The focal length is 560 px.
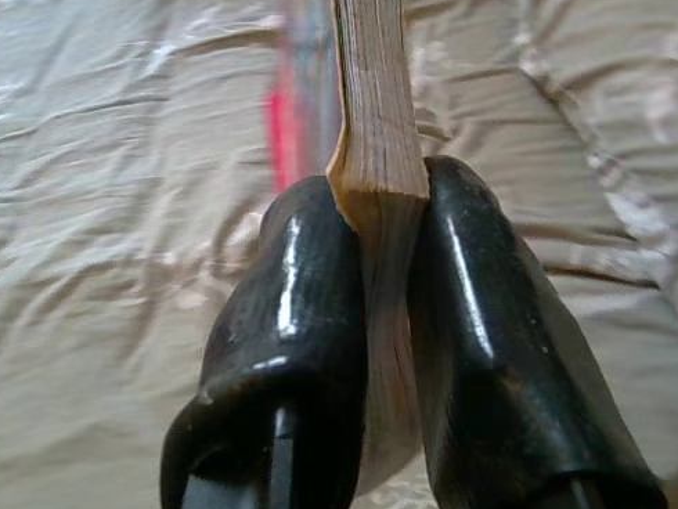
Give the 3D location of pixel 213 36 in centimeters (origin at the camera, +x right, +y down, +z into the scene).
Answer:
(-15.7, -27.2, 67.5)

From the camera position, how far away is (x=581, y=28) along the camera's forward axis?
0.46 m

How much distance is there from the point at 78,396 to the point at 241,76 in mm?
380

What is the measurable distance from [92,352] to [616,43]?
1.598ft

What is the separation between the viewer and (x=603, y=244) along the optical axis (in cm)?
41.0

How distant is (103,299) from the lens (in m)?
0.47

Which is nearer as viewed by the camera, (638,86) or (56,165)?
(638,86)

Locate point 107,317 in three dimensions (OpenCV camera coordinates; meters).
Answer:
(-0.190, 0.051, 0.454)

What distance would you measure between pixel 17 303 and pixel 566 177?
48.4 cm

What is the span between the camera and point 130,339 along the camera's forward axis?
43.9 cm

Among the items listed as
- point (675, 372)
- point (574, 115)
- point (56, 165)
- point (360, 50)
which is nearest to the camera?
point (360, 50)

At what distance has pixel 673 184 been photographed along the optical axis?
0.36m

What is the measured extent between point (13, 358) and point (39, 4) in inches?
23.00

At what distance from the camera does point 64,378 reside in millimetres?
428

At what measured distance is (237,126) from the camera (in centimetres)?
57.5

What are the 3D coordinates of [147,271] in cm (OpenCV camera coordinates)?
(-16.5, 1.5, 47.5)

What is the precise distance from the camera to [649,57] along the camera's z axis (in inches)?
15.86

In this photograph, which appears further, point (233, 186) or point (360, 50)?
point (233, 186)

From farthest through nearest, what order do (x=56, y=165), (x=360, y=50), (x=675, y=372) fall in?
(x=56, y=165) → (x=675, y=372) → (x=360, y=50)

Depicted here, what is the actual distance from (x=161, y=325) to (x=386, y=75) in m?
0.40

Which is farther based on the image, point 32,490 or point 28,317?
point 28,317

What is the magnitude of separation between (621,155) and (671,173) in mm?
47

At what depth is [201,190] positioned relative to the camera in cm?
52.4
